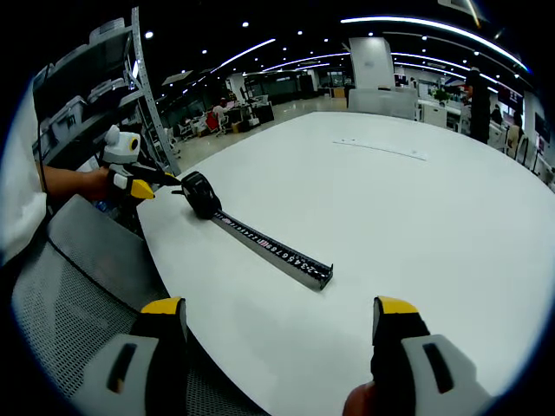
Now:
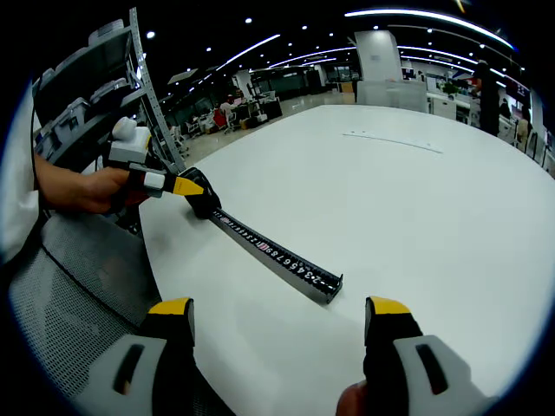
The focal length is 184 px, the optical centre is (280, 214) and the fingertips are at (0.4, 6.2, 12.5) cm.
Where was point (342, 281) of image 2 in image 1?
[332, 270]
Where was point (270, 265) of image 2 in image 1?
[270, 258]
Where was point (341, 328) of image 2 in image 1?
[333, 311]
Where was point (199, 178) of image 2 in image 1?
[202, 181]
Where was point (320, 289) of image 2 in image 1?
[314, 277]
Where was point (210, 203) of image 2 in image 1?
[211, 205]
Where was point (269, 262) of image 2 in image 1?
[268, 256]
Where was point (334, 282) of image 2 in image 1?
[326, 271]
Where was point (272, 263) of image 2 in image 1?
[272, 256]
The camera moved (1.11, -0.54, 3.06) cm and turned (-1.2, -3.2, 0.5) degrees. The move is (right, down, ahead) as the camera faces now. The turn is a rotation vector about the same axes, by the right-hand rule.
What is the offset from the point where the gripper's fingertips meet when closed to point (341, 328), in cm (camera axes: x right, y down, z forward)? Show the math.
In image 1: (333, 311)
Lens distortion: too large to triangulate
Estimated depth ≈ 13.2 cm
Right of the camera ≈ 5.3 cm
Down from the camera ≈ 10.1 cm
From the fingertips = (right, down, depth) - fingertips = (5.3, 10.1, 13.2) - (0.4, 6.2, 12.5) = (4.9, 3.9, 0.7) cm
Between the fingers? no
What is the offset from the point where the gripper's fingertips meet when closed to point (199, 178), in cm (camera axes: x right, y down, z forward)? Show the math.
In image 1: (202, 181)
Lens distortion: small
Without the rotation = (202, 181) rotated by (1.2, 3.2, -0.5) degrees = (213, 178)
Parallax in x = 213 - 199 = 14 px
Pixels from centre = 213 - 280 = -67 px
Depth = (focal length * move right - pixels from centre * move ahead) / parallax = (184 * 1.11 - (-67) * 3.06) / 14 = (204.24 - (-205.02)) / 14 = 409.26 / 14 = 29.2 cm
Right of the camera ≈ -14.0 cm
Down from the camera ≈ -6.3 cm
From the fingertips = (right, down, depth) - fingertips = (-14.0, -6.3, 29.2) - (0.4, 6.2, 12.5) = (-14.4, -12.5, 16.7) cm
Between the fingers? no
